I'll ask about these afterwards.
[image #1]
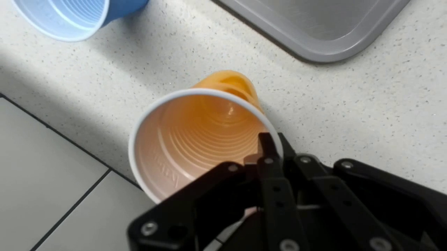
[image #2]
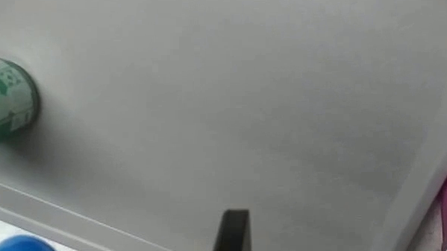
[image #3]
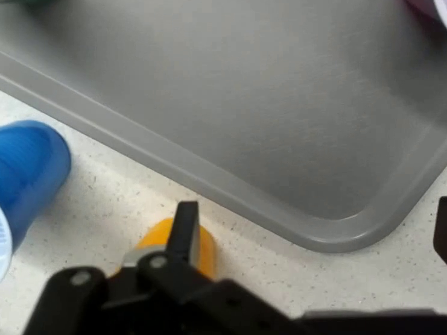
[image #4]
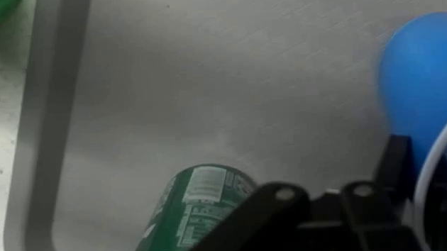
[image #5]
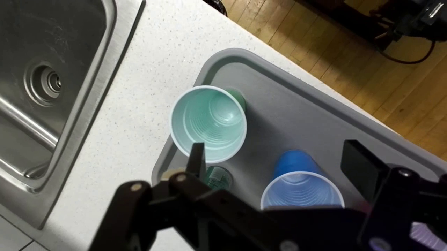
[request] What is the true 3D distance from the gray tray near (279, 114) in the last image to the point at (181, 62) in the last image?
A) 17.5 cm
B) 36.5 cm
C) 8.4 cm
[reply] A) 17.5 cm
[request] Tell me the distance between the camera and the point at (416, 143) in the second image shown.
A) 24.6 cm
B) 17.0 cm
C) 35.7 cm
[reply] C) 35.7 cm
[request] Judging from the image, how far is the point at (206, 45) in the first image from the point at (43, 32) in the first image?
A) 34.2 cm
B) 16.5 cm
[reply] B) 16.5 cm
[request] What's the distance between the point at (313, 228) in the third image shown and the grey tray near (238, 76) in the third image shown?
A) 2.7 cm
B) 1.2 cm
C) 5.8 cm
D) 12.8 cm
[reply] D) 12.8 cm
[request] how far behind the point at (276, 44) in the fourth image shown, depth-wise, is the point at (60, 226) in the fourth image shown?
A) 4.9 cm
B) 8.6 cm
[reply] A) 4.9 cm
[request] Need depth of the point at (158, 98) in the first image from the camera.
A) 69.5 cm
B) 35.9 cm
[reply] B) 35.9 cm
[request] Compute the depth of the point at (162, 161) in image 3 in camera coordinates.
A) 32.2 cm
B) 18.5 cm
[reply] A) 32.2 cm
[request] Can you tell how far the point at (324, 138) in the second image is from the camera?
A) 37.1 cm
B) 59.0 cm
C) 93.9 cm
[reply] A) 37.1 cm
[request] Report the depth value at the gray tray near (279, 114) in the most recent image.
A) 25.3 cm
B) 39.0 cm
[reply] B) 39.0 cm
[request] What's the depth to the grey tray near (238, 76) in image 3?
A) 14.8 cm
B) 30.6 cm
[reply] B) 30.6 cm
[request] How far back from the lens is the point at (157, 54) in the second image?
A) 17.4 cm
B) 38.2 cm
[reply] B) 38.2 cm
